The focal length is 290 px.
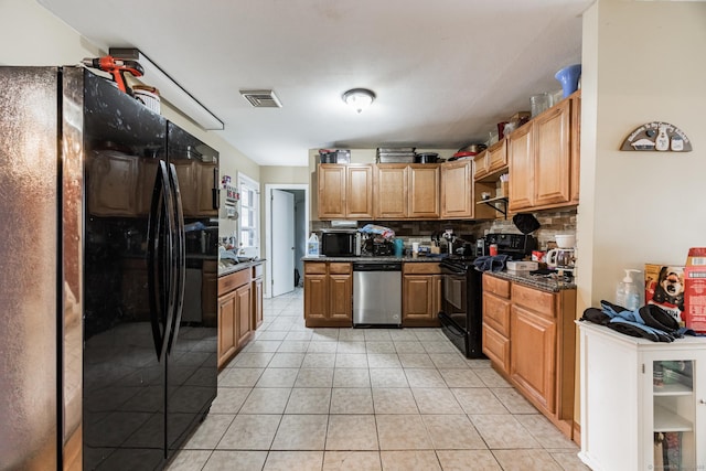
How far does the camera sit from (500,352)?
2373 mm

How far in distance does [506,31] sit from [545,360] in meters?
2.04

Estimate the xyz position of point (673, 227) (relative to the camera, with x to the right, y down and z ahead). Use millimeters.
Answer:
(1720, -41, 1567)

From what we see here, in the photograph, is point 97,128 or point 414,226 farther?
point 414,226

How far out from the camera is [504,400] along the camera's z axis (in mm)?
2107

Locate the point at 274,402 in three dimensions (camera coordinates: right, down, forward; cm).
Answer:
(-56, 119, 209)

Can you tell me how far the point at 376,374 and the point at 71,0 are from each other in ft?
10.1

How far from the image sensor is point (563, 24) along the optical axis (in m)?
1.73

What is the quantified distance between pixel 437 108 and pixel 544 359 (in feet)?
7.63

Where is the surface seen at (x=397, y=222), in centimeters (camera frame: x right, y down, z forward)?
(66, -20, 432)

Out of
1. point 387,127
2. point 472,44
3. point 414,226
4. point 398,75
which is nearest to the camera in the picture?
point 472,44

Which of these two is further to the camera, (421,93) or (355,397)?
(421,93)

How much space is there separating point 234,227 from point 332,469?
10.9 feet

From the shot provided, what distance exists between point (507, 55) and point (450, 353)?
2.60 metres

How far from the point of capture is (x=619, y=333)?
1.36 metres

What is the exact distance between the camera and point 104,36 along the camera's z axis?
1803 millimetres

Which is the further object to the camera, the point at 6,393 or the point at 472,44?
the point at 472,44

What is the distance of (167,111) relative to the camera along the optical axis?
8.64 feet

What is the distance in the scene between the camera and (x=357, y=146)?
13.6ft

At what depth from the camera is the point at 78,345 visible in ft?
3.24

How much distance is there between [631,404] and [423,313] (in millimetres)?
2429

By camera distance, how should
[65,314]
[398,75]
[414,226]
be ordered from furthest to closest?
[414,226]
[398,75]
[65,314]

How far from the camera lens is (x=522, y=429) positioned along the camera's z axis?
180 cm
